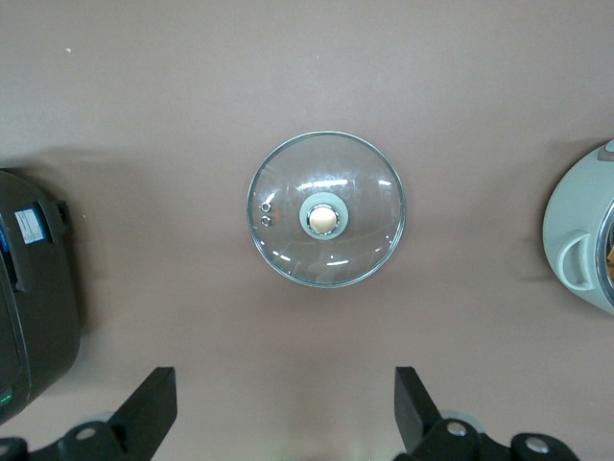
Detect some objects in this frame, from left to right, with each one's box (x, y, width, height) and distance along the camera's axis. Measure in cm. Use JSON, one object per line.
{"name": "clear glass lid", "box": [248, 132, 157, 155], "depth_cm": 53.0}
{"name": "light blue pot", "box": [543, 140, 71, 174], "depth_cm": 46.9}

